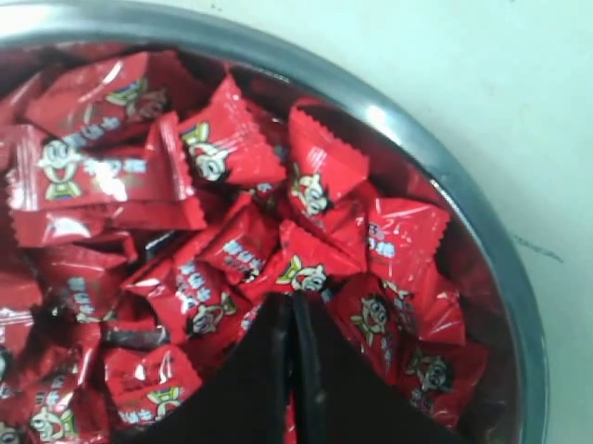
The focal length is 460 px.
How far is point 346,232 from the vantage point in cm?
12.6

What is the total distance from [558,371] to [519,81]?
110 mm

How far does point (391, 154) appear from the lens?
11.4 cm

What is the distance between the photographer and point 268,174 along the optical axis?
112 mm

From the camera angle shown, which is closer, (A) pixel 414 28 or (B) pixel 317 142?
(B) pixel 317 142

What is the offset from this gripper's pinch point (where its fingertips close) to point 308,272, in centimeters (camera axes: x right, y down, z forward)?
(0.4, -1.1, 1.7)

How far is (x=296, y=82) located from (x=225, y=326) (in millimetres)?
82

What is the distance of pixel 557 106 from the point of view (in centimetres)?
15.1

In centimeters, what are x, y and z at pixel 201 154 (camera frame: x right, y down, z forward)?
(-2.3, -1.2, 11.3)

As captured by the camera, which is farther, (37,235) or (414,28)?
(414,28)

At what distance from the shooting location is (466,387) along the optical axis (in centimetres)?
14.4

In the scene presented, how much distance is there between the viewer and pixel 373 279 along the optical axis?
15.0cm

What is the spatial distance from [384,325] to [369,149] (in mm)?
61

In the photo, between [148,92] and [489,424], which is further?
[489,424]

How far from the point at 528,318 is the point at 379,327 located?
0.140 ft

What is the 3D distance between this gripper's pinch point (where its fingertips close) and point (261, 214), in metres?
0.032

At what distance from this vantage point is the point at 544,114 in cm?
15.1

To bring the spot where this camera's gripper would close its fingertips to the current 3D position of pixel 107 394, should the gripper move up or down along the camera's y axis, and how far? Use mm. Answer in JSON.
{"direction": "down", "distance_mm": 30}

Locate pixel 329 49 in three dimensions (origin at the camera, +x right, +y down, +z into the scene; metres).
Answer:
(0.010, -0.047, 0.140)

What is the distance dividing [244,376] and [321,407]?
0.015m

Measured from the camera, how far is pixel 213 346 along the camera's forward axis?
0.478 ft

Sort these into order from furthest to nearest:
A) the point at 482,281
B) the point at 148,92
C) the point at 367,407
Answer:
the point at 482,281, the point at 148,92, the point at 367,407

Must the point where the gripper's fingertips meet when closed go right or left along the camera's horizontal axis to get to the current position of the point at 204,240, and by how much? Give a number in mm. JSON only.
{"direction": "left", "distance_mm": 25}

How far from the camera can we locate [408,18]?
0.459 ft

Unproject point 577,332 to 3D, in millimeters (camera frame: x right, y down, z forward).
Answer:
(105, 48, 172)

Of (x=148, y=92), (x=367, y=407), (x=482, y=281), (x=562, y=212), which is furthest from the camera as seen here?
(x=562, y=212)

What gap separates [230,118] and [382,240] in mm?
54
